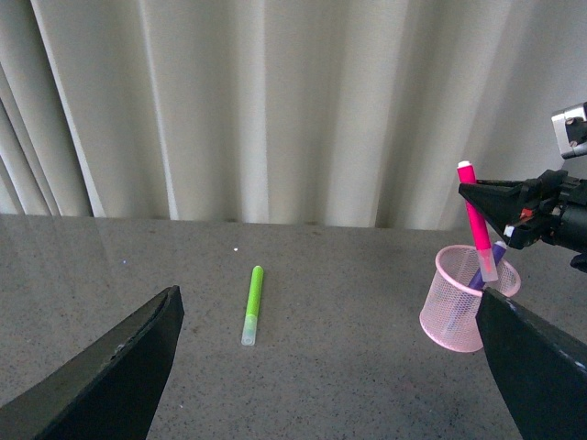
Point (93,364) is at a depth of 6.9 cm.
Point (549,235) sits 30.7 cm from the camera.
Point (147,225) has a depth from the camera of 63.7 cm.
The real-world distance between point (436,194) and point (284,130) is approximately 28.1 cm.
Looking through the camera, point (209,417) is about 34.9 cm away.
The depth of point (436,194) is 62.5 cm.
